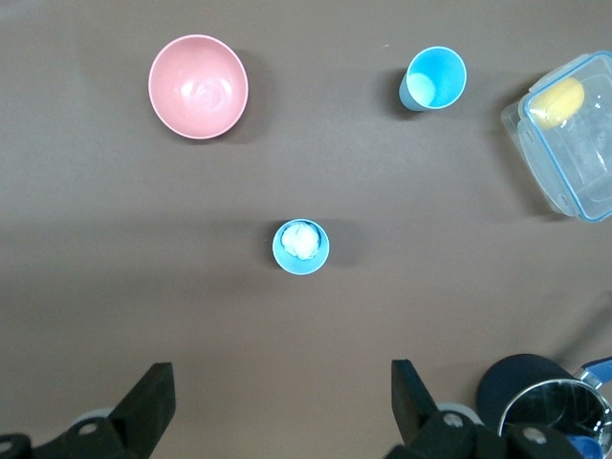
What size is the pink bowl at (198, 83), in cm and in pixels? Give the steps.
Real size ≈ 13.5 cm
Edge pixels: (198, 34), (198, 138)
Size in the image = 138 − 34 = 104 px
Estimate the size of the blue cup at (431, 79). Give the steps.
Real size ≈ 8.3 cm
Edge pixels: (408, 67), (461, 94)
Size in the image = √((461 − 408)² + (94 − 67)²) = 59 px
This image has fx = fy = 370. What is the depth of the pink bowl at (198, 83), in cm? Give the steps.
Depth = focal length × real size / size in the image = 370 × 13.5 / 104 = 48.0 cm
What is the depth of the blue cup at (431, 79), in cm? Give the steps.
Depth = focal length × real size / size in the image = 370 × 8.3 / 59 = 52.1 cm
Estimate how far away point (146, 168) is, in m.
0.56
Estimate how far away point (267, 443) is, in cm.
63.5
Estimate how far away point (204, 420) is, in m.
0.63
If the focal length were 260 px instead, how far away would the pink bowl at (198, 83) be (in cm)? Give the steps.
Depth = focal length × real size / size in the image = 260 × 13.5 / 104 = 33.8 cm
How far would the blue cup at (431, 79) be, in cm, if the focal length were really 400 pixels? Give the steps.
Depth = focal length × real size / size in the image = 400 × 8.3 / 59 = 56.3 cm
